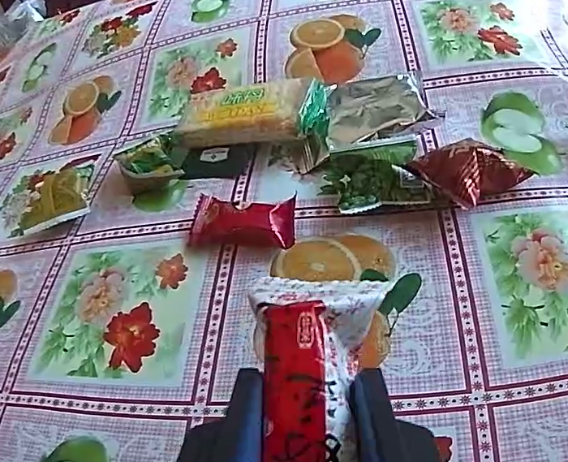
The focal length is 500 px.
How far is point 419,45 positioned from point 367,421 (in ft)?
1.123

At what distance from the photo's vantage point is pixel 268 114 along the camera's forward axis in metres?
0.316

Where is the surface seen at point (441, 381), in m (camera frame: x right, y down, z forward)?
(0.067, 0.063, 0.197)

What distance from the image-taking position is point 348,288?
130 mm

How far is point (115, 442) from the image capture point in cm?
20.8

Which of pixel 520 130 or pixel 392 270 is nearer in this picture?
pixel 392 270

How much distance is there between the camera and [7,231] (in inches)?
14.02

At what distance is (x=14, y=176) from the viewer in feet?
1.375

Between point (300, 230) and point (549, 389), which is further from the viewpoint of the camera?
point (300, 230)

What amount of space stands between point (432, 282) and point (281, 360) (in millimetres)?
143

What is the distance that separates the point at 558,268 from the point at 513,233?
0.107ft

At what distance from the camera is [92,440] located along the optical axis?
0.211m

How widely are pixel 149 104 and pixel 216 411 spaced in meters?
0.306

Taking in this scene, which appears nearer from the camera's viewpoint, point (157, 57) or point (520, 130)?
point (520, 130)

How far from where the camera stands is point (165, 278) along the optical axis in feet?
0.906

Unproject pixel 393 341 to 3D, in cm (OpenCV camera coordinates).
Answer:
(4.9, 4.9, 21.7)

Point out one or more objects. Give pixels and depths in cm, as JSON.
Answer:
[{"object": "white-and-red snack packet", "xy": [311, 367], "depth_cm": 11.0}]

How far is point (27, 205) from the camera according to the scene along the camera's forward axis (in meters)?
0.376
